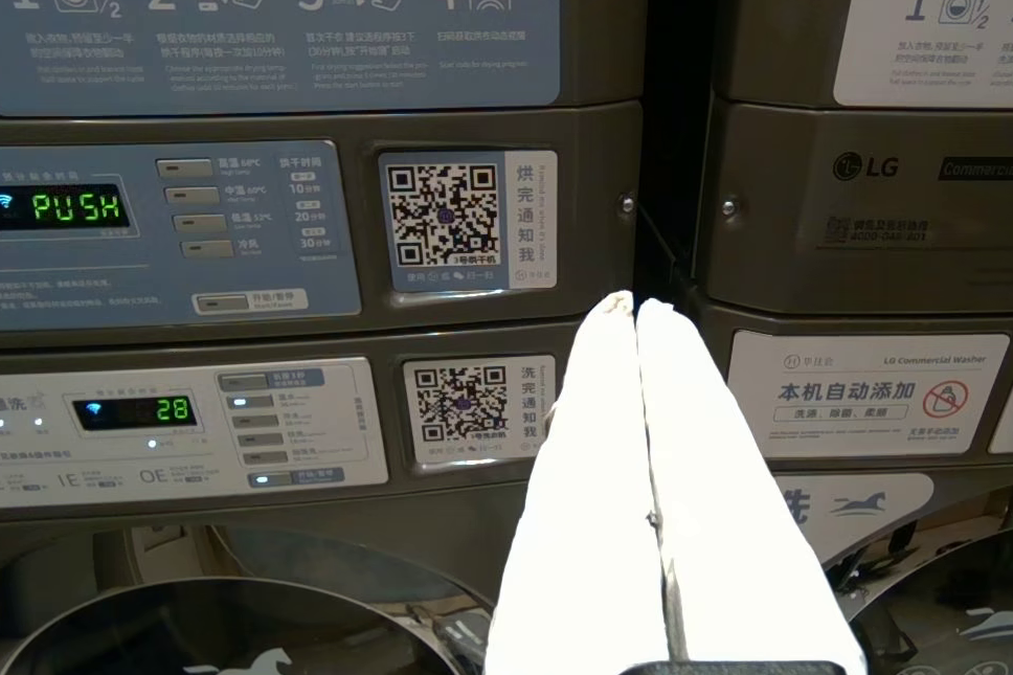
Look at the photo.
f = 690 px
| the QR sticker seen at column 443, row 195 - width | 6.2cm |
| distance the QR sticker seen at column 443, row 195 to the dryer control display seen at column 271, row 425 | 19.5cm |
| the dryer control display seen at column 271, row 425 depth estimate | 45.4cm |
| more distant of the white label seen at column 857, row 397 / the QR sticker seen at column 443, row 195 | The white label |
